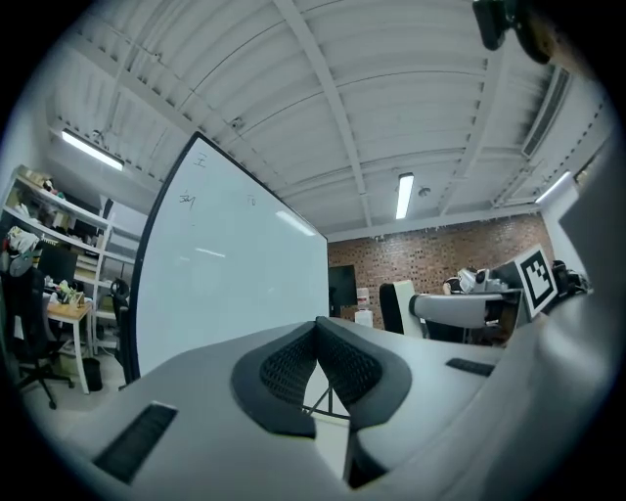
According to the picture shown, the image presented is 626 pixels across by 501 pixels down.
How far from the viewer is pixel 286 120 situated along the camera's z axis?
1228mm

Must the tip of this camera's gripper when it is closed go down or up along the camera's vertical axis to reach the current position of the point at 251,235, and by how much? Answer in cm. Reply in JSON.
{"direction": "up", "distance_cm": 10.7}

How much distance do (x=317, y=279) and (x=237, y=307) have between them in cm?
66.4

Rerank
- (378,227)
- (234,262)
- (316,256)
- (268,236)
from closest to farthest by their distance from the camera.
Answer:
(234,262) < (268,236) < (316,256) < (378,227)

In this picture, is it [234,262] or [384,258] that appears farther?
[384,258]

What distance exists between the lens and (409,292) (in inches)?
5.39

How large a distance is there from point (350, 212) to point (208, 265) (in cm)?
286.3

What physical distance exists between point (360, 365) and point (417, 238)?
11.169 ft

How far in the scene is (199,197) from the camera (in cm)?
38.2

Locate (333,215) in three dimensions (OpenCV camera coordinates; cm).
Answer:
(40.0, -68.6, 302.9)

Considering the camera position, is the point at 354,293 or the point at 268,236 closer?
the point at 268,236

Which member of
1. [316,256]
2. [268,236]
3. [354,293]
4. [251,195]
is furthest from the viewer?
[354,293]

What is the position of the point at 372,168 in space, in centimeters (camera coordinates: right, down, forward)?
(82.3, -113.0, 186.4)

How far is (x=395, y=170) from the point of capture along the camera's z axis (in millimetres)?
1858

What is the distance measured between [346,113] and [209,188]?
151.7cm

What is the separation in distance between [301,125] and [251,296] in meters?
1.665

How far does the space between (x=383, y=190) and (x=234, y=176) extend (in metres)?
2.350

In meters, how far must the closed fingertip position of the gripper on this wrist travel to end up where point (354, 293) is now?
2.359

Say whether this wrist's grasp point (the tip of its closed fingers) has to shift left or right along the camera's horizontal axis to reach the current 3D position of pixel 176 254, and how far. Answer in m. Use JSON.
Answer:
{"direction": "left", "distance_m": 0.374}

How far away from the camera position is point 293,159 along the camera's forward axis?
1713 mm

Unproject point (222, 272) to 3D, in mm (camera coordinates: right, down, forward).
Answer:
(-298, 79, 434)

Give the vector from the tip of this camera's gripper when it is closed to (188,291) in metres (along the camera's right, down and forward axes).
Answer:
(-0.353, 0.064, 0.216)

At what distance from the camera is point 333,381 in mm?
78

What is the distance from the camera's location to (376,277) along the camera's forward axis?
277.1 centimetres

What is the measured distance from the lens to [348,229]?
10.911 ft

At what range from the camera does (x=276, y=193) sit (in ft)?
7.744

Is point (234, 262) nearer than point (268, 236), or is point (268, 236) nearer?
point (234, 262)
